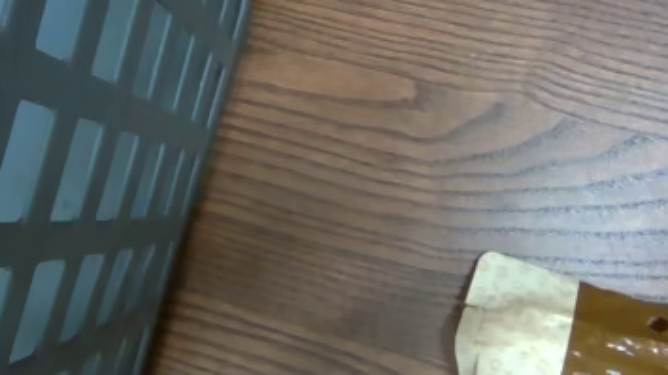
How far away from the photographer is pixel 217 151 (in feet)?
0.966

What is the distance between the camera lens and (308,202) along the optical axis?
0.938 feet

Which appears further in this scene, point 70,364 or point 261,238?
point 261,238

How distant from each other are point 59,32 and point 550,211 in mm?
208

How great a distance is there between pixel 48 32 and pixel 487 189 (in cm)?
19.3

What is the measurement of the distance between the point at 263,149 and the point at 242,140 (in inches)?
0.44

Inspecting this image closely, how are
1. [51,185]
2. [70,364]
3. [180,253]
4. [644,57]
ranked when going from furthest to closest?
[180,253], [644,57], [70,364], [51,185]

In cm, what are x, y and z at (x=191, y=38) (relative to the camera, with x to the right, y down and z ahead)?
(-5.1, -5.3, 22.3)

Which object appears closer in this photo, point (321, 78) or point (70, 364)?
point (70, 364)

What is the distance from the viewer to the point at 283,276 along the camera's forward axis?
11.23 inches

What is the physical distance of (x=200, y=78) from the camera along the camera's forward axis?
24.5 centimetres

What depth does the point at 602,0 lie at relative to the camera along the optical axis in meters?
0.272

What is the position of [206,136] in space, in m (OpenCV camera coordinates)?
(-0.057, -0.022, 0.278)

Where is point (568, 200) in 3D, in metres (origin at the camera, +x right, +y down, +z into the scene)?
(0.103, 0.006, 0.268)

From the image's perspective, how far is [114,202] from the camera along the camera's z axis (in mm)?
195

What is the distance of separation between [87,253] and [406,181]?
0.144 m

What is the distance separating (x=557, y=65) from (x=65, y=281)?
216mm

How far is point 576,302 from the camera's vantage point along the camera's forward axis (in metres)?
0.254

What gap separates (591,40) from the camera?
0.889ft

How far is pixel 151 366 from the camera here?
29.3 cm

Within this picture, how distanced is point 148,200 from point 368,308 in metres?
0.111

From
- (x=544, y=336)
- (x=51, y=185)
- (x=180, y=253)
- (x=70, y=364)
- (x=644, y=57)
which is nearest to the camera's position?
(x=51, y=185)
